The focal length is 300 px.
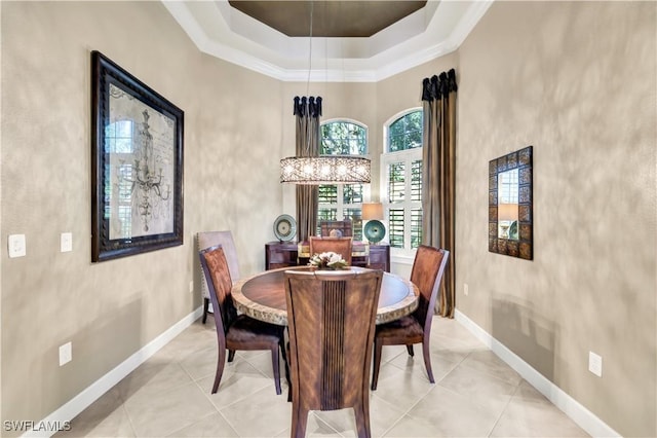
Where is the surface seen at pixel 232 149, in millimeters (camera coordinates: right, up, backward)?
(-1295, 935, -4090)

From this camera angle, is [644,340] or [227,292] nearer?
[644,340]

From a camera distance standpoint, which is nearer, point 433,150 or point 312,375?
point 312,375

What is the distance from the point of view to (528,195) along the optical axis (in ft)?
7.77

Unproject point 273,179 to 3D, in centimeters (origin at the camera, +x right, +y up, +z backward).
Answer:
(-83, 59, -455)

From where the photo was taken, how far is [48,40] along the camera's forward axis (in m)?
1.73

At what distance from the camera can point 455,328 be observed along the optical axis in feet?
11.2

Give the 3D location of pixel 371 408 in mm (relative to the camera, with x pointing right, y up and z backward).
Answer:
(282, -1252, -2004)

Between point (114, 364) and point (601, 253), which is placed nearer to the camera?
point (601, 253)

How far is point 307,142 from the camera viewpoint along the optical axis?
457 cm

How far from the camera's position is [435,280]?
2244mm

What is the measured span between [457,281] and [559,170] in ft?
6.35

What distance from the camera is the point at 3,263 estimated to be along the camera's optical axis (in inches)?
59.1

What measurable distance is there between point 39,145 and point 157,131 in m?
1.21

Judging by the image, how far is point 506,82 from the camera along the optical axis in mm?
2656

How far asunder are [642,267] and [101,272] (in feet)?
10.7

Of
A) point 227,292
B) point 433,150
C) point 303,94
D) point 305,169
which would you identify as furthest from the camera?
point 303,94

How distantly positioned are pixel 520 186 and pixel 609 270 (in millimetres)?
953

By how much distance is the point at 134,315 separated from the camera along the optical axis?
2.54 meters

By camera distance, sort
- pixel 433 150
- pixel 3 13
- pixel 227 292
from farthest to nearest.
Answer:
1. pixel 433 150
2. pixel 227 292
3. pixel 3 13

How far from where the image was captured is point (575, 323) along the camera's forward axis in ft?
6.28

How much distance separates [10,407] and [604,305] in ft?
10.5

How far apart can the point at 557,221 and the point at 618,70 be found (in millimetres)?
926
